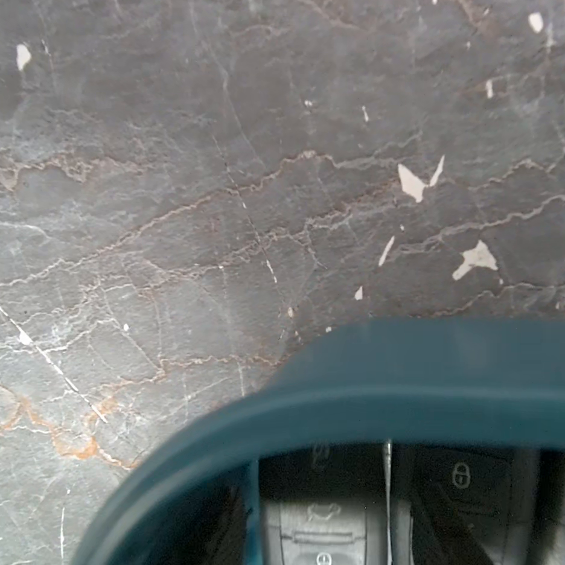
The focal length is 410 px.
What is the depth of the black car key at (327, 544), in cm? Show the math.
True size ~ 2.7 cm
Edges: (263, 547), (387, 543)
Apparent size = sqrt((387 - 263)**2 + (547 - 543)**2) = 124 px
Depth = focal length * true size / apparent size = 410 * 2.7 / 124 = 8.9 cm
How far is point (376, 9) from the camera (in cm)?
9.6
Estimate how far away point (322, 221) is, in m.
0.108
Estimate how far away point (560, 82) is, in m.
0.094
